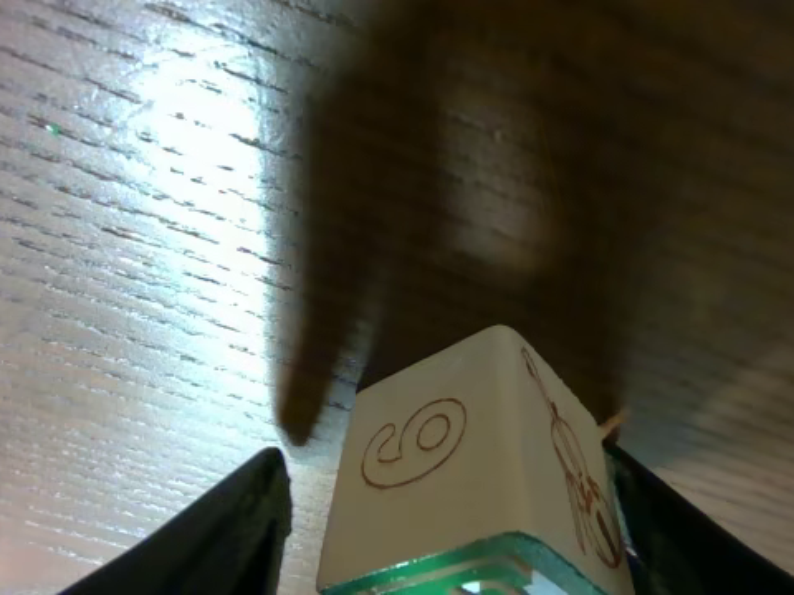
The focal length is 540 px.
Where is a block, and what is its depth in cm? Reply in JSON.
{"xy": [473, 511], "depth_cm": 5.9}
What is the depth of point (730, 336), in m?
0.076
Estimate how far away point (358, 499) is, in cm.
7.1
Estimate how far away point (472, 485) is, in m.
0.061
